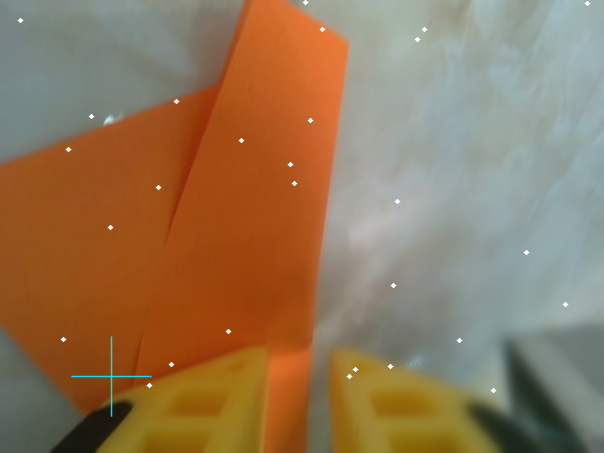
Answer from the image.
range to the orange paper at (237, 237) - 7.9 cm
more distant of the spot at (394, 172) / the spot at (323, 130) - The spot at (394, 172)
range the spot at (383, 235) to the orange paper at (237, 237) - 4.9 cm
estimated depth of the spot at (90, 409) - 7.1 cm
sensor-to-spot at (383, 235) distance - 11.0 cm
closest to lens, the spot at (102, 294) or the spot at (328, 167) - The spot at (102, 294)
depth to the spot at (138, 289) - 7.0 cm
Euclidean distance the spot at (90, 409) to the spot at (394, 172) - 9.1 cm
